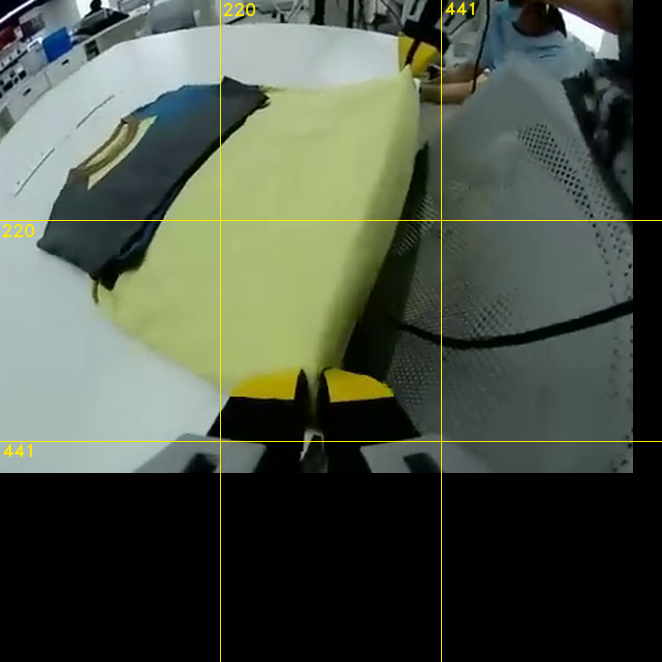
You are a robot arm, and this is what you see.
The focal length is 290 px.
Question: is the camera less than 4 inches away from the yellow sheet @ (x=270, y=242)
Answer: no

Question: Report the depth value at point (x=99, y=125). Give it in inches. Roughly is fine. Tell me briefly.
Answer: Roughly 14 inches from the viewpoint.

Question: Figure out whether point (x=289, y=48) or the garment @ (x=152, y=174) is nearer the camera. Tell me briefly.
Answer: Should be the garment @ (x=152, y=174).

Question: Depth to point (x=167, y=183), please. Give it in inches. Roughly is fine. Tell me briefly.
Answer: Roughly 10 inches from the viewpoint.

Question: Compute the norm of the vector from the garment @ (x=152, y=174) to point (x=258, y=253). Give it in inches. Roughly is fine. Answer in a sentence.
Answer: I'd say 7 inches.

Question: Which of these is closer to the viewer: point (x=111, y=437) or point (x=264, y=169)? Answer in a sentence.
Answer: That would be point (x=111, y=437).

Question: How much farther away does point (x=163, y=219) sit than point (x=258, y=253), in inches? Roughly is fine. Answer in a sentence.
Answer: My estimate is 2 inches.

